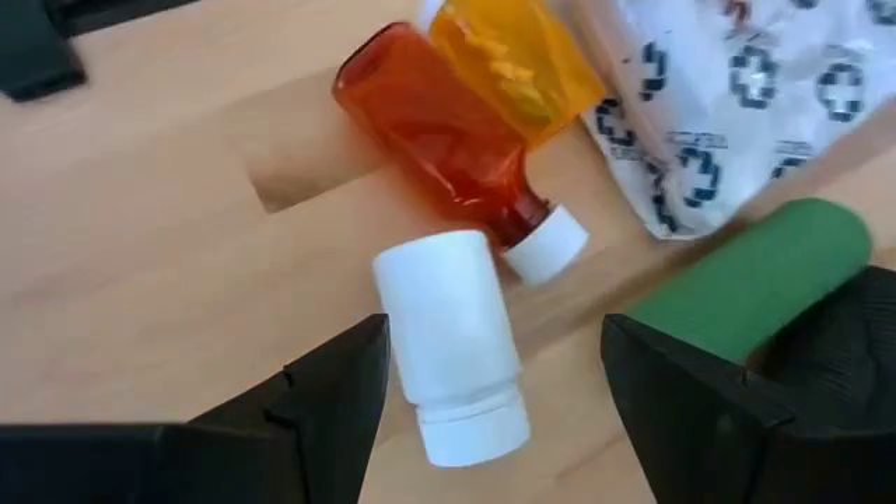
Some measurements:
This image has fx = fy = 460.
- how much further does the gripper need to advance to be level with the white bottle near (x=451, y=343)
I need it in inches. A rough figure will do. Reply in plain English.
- Approximately 1 inch.
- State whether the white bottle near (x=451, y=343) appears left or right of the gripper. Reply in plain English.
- left
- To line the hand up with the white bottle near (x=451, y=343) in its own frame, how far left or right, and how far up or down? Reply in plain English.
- Shift 10 mm left and 22 mm down.
